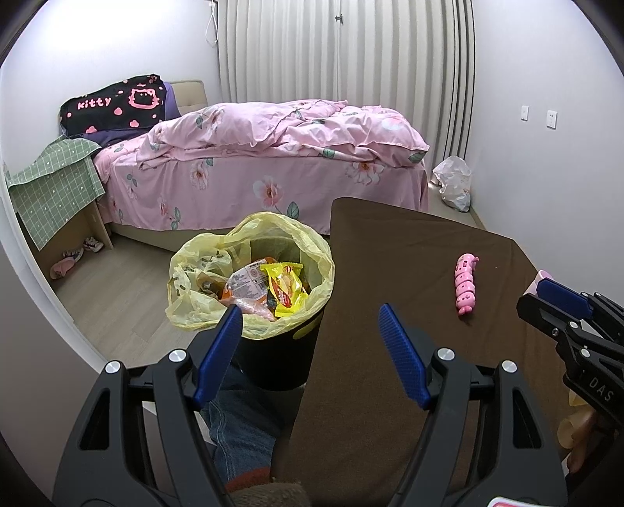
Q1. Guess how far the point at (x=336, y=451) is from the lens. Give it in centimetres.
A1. It's roughly 15.5 centimetres from the lens.

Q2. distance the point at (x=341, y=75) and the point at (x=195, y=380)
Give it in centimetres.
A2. Best guess: 254.7 centimetres.

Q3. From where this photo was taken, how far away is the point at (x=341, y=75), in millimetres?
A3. The camera is 1889 millimetres from the point at (x=341, y=75).

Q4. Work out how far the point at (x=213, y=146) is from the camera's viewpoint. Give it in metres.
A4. Approximately 0.744 metres.

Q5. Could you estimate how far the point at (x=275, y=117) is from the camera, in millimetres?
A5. Around 721 millimetres.

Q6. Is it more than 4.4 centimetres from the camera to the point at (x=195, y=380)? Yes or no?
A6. yes

